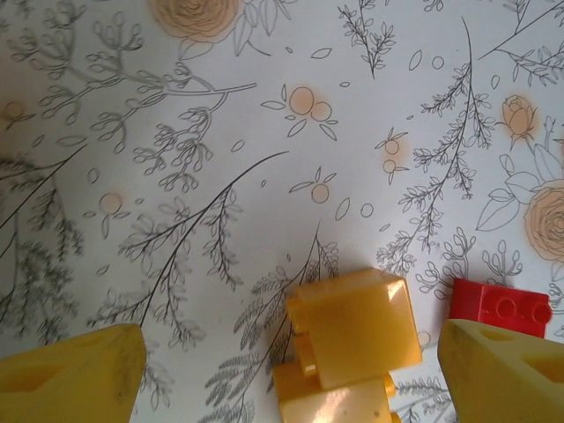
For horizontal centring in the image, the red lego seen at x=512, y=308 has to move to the left.
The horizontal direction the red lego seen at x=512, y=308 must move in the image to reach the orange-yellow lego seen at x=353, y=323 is left.
